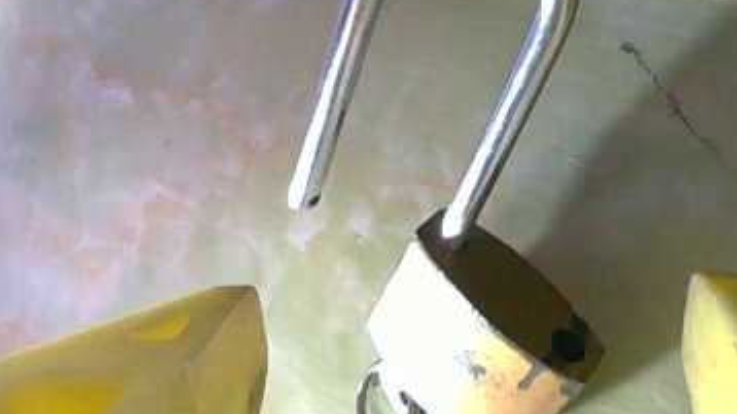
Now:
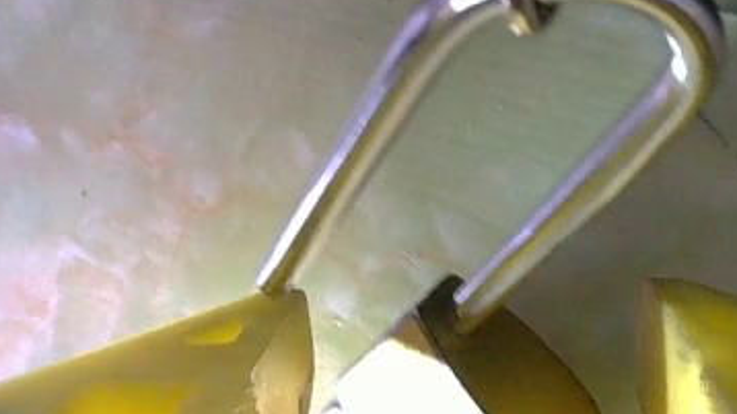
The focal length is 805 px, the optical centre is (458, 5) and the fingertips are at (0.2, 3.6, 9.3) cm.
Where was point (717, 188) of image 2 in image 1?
[651, 122]
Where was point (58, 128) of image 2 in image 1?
[151, 89]
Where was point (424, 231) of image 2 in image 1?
[428, 164]
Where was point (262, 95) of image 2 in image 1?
[309, 58]
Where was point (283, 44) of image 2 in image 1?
[328, 16]
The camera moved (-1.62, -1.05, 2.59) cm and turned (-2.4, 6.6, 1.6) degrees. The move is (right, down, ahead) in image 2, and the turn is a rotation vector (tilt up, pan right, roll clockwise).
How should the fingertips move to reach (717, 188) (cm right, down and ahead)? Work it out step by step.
Match in image 1: (651, 122)
Lens distortion: small
Without the rotation = (651, 122) rotated by (2.4, -6.6, -1.6) degrees = (557, 82)
Shift in x = 557 - 717 = -160 px
Pixels from centre = 557 - 458 = 99 px
Depth = (focal length · move right - pixels from centre · move ahead) / shift = (805 · (-1.62) - 99 · 2.59) / (-160) = (-1304.1 - 256.41) / (-160) = -1560.51 / (-160) = 9.8 cm
Right of the camera = (x - centre x) · depth / focal length = (717 - 458) · 9.8 / 805 = 3.2 cm
Down from the camera = (y - centre y) · depth / focal length = (188 - 5) · 9.8 / 805 = 2.2 cm
From the fingertips = (right, down, depth) - fingertips = (3.2, 2.2, 9.8) - (0.2, 3.6, 9.3) = (3.0, -1.4, 0.5) cm
Would the fingertips close on that exact spot? maybe
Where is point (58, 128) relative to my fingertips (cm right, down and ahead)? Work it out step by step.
Match in image 1: (151, 89)
Lens distortion: small
Without the rotation = (151, 89) rotated by (2.4, -6.6, -1.6) degrees = (43, 69)
Shift in y = 69 - 128 = -59 px
Pixels from centre = 69 - 5 = 64 px
Depth = (focal length · move down - pixels from centre · move ahead) / shift = (805 · (-1.05) - 64 · 2.59) / (-59) = (-845.25 - 165.76) / (-59) = -1011.01 / (-59) = 17.1 cm
Right of the camera = (x - centre x) · depth / focal length = (58 - 458) · 17.1 / 805 = -8.5 cm
Down from the camera = (y - centre y) · depth / focal length = (128 - 5) · 17.1 / 805 = 2.6 cm
From the fingertips = (right, down, depth) - fingertips = (-8.5, 2.6, 17.1) - (0.2, 3.6, 9.3) = (-8.7, -1.0, 7.8) cm
Would the fingertips close on that exact spot? no
